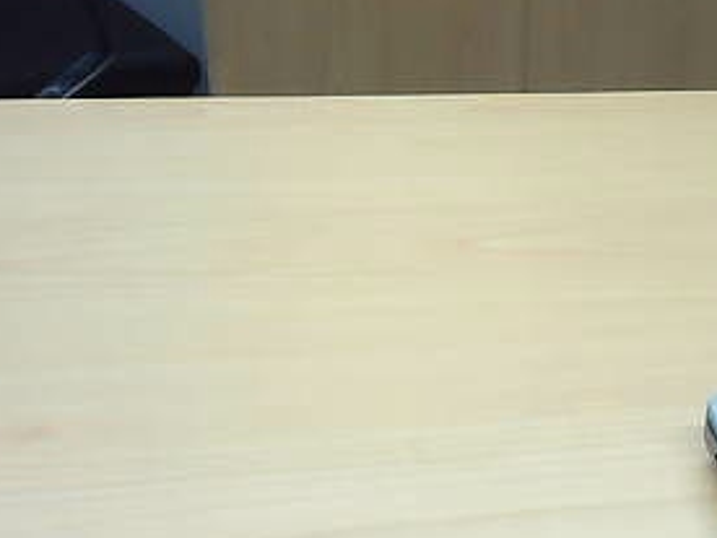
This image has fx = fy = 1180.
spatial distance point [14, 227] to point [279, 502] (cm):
24.9
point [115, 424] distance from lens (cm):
42.1
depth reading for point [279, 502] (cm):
37.7
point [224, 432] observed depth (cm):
41.4
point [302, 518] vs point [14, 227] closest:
point [302, 518]
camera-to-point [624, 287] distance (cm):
49.9
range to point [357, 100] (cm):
72.1
